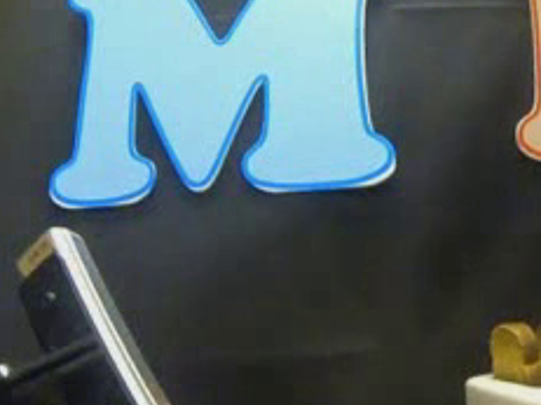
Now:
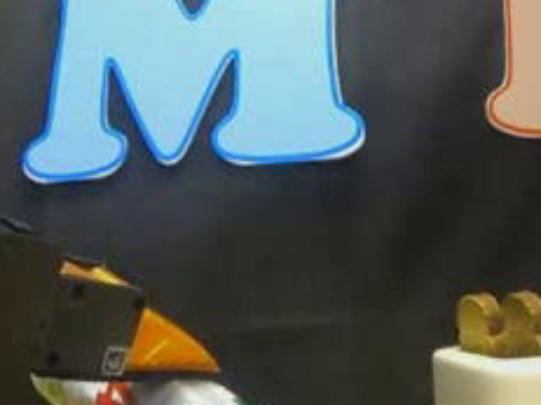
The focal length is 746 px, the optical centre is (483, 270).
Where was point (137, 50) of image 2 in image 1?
[164, 75]
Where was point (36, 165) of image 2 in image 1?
[63, 190]
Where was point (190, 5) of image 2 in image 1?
[218, 30]
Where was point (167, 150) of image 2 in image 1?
[196, 177]
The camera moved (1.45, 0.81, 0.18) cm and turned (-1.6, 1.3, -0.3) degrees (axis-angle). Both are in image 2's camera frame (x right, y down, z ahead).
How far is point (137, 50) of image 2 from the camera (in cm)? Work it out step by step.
Match in image 1: (164, 75)
Lens distortion: too large to triangulate
Depth by eye ≈ 70.6 cm
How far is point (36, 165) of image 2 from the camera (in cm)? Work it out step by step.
Match in image 1: (63, 190)
Lens distortion: too large to triangulate
Depth by eye ≈ 67.2 cm
